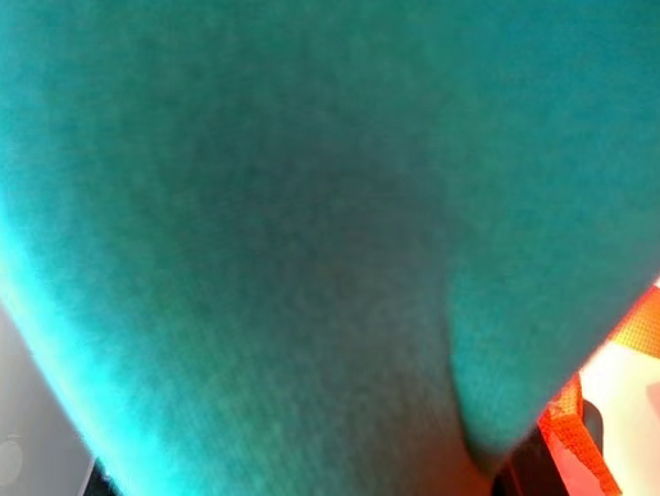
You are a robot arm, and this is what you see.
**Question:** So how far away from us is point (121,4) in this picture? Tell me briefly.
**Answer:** From the viewpoint of this photo, point (121,4) is 49 mm away.

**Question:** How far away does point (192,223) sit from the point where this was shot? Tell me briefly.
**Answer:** The estimated depth of point (192,223) from the camera is 51 mm.

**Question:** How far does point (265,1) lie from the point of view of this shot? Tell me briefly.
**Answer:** The camera sees point (265,1) at a depth of 51 mm.

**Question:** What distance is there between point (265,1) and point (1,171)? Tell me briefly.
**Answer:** The Euclidean distance from point (265,1) to point (1,171) measures 31 mm.

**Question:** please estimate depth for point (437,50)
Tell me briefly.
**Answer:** In this image, the depth of point (437,50) is roughly 53 mm.

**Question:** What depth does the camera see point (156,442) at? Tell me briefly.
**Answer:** Along the camera's viewing axis, point (156,442) is 51 mm out.

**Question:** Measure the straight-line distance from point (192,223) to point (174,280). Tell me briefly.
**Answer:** Measured in 3D, the distance from point (192,223) to point (174,280) is 6 mm.

